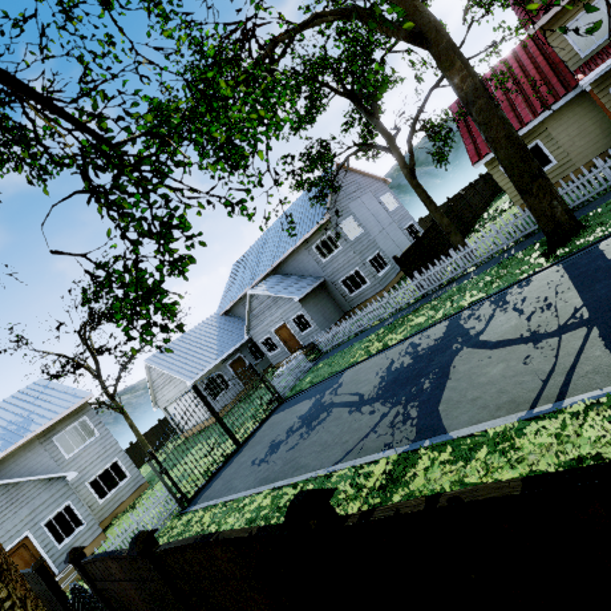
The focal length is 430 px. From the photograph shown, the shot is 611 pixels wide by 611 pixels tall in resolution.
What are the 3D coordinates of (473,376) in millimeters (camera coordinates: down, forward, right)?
(1549, 9742, 3776)

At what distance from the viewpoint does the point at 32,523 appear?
19110mm

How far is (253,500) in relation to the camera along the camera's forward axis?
41.4 feet

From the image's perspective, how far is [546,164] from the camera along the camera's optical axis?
19410mm

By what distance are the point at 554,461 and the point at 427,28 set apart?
39.6ft

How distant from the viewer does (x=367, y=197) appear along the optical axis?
31754 millimetres

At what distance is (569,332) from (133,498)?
79.4ft

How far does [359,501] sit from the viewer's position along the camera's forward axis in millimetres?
8296

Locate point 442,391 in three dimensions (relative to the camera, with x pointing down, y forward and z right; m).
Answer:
(1.96, 10.18, 3.22)

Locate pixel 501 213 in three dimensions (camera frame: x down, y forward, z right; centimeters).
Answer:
(-546, 2455, 1141)

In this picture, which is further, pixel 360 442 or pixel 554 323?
pixel 360 442

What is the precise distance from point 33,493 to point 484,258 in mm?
22328

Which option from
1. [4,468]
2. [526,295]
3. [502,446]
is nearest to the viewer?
[502,446]

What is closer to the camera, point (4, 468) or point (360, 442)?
point (360, 442)

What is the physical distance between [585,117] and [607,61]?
3.64m

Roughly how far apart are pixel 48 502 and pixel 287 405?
37.9ft

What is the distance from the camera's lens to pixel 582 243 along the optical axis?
39.0 feet

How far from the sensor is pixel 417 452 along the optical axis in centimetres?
851

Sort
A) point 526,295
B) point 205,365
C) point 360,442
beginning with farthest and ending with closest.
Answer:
point 205,365
point 526,295
point 360,442

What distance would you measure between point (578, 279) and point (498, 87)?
14594 millimetres

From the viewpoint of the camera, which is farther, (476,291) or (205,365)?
(205,365)

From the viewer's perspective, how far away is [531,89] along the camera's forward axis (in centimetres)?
1792

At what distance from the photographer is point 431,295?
62.9 ft
